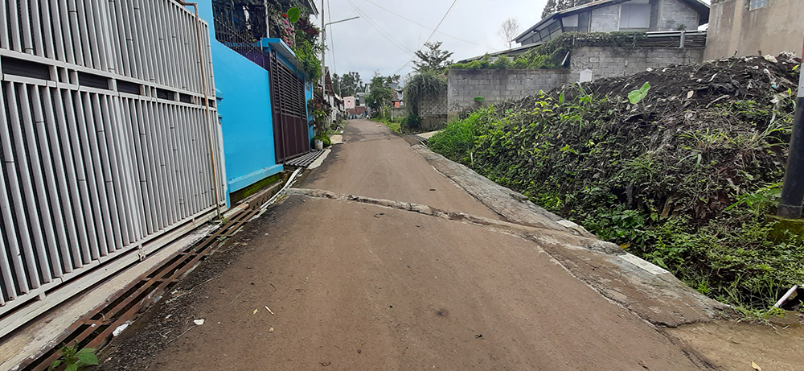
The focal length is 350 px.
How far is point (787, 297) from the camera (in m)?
2.746
